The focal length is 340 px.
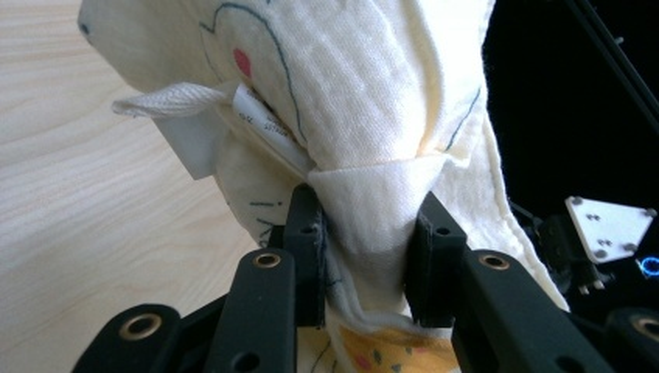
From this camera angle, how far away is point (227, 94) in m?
0.10

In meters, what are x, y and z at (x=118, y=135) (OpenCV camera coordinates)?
(-0.148, -0.036, 0.236)

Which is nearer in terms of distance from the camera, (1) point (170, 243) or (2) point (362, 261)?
(2) point (362, 261)

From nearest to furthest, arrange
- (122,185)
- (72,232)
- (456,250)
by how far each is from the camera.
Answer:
1. (456,250)
2. (72,232)
3. (122,185)

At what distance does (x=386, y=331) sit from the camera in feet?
0.30

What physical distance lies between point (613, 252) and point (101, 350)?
333 mm

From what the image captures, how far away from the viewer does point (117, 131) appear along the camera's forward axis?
237 millimetres

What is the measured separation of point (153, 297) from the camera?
20.0cm

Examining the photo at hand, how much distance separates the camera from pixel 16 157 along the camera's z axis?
0.618 feet

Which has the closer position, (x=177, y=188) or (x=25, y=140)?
(x=25, y=140)

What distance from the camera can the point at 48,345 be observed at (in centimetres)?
16.0

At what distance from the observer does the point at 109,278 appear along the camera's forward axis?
7.49 inches

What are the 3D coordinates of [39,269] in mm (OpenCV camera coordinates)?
(-149, 43, 172)

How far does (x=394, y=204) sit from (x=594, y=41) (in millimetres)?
1126

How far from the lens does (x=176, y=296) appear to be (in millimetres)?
210

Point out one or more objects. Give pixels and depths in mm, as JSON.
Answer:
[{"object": "cloth", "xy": [373, 115], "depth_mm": 84}]

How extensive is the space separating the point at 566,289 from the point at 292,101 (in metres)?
0.32
